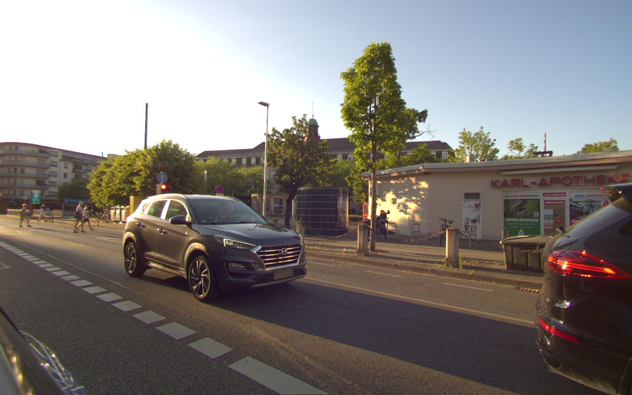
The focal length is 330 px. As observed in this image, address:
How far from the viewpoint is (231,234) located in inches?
187

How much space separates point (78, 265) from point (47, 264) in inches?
30.4

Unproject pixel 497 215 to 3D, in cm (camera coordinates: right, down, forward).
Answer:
(957, 97, 1690)

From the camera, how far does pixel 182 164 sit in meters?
28.3

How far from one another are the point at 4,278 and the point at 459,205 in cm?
1806

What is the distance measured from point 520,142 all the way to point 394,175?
27946 millimetres

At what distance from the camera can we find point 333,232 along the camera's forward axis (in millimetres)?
17884

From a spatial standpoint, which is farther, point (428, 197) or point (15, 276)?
point (428, 197)

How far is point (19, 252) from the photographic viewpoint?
10.3 m

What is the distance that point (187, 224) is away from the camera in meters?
5.47

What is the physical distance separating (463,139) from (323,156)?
704 inches

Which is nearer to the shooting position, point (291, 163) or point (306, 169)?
point (291, 163)

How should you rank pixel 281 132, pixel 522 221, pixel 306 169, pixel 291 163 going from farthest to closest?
pixel 306 169 → pixel 281 132 → pixel 291 163 → pixel 522 221

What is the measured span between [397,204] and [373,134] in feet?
34.3

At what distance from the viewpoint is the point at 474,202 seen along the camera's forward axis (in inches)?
686

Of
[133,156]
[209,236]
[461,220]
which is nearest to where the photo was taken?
[209,236]

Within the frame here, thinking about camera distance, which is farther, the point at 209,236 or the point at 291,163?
the point at 291,163

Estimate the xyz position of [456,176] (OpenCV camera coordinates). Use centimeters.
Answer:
(793, -105, 1787)

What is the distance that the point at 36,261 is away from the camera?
8527 millimetres

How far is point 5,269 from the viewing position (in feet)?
25.0

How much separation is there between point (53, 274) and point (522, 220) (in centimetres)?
1852

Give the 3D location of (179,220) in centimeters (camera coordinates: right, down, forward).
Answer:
(-217, 39, 539)

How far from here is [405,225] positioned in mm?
19785
